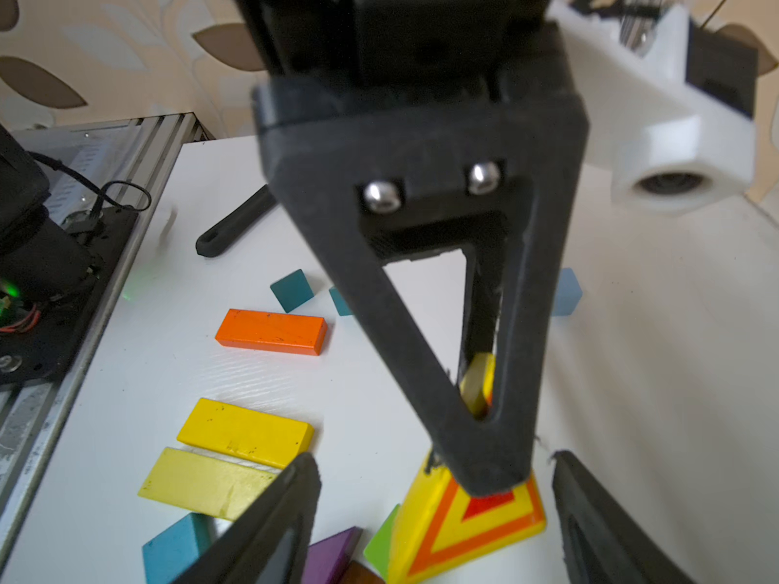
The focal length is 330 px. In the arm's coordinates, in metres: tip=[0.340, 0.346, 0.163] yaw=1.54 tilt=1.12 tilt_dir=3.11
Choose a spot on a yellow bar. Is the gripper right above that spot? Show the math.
Yellow bar: at (232, 430)
Where the gripper would land: (427, 474)
Error right in the image ≈ -0.146 m
Error up in the image ≈ 0.051 m
Image right, in the arm's axes = (cos(yaw), sin(yaw)) = (cos(1.54), sin(1.54)) = (0.031, 1.000)
Image up, in the arm's axes = (-sin(yaw), cos(yaw)) = (-1.000, 0.031)
Move = error right × image right + error up × image up = -0.146 × (0.031, 1.000) + 0.051 × (-1.000, 0.031) = (-0.056, -0.144) m
Goal = tip + move = (0.340, 0.346) + (-0.056, -0.144) = (0.284, 0.202) m
Length of the move = √((-0.056)² + (-0.144)²) = 0.155 m
Lined up (within 0.02 m)? 0.155 ≥ 0.02, so no
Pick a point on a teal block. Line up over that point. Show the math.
Teal block: at (174, 550)
Where the gripper would land: (427, 474)
Error right in the image ≈ -0.155 m
Error up in the image ≈ -0.017 m
Image right, in the arm's axes = (cos(yaw), sin(yaw)) = (cos(1.54), sin(1.54)) = (0.031, 1.000)
Image up, in the arm's axes = (-sin(yaw), cos(yaw)) = (-1.000, 0.031)
Move = error right × image right + error up × image up = -0.155 × (0.031, 1.000) + (-0.017) × (-1.000, 0.031) = (0.012, -0.156) m
Goal = tip + move = (0.340, 0.346) + (0.012, -0.156) = (0.352, 0.190) m
Length of the move = √(0.012² + (-0.156)²) = 0.156 m
Lined up before the move (within 0.02 m)? 0.156 ≥ 0.02, so no
